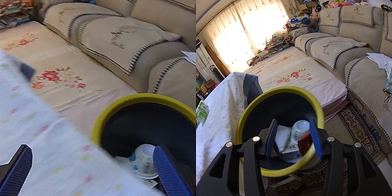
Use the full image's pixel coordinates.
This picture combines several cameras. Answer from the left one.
From the lens, the surface at (148, 68) is about 93.5 centimeters away.
From the lens, the surface at (194, 45) is about 114.4 centimeters away.
From the lens, the surface at (45, 110) is about 23.2 centimeters away.
From the lens, the surface at (104, 1) is about 173.4 centimeters away.
From the lens, the surface at (135, 161) is about 38.4 centimeters away.
From the lens, the surface at (59, 89) is about 107.3 centimeters away.
The estimated depth of the surface at (78, 93) from the camera is 105.5 centimeters.
